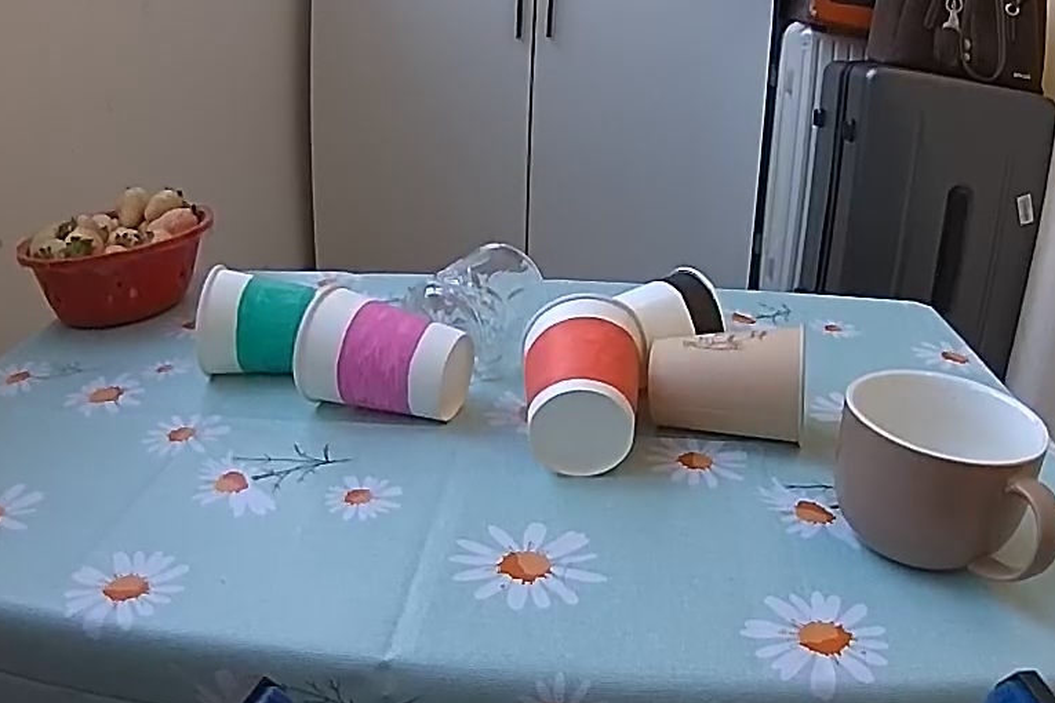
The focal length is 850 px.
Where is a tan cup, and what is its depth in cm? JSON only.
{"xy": [730, 386], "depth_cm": 45.8}
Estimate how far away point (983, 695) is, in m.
0.310
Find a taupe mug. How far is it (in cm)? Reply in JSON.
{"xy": [943, 472], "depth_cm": 33.7}
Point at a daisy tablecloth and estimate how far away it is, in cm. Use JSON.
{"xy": [426, 558], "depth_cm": 36.6}
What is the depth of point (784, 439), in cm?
47.2
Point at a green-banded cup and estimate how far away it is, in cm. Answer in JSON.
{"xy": [257, 320], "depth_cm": 49.5}
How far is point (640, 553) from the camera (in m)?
0.380
